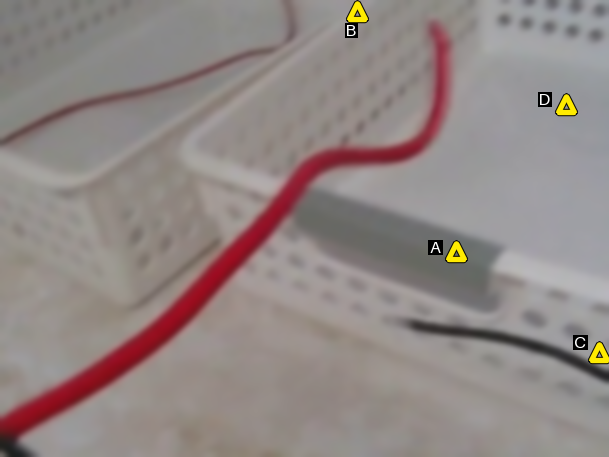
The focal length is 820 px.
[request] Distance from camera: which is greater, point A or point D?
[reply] point D
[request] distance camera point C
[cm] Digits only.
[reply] 26.7
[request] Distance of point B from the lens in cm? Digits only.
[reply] 41.7
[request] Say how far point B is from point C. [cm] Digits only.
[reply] 22.3
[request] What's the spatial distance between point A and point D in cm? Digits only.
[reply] 24.8
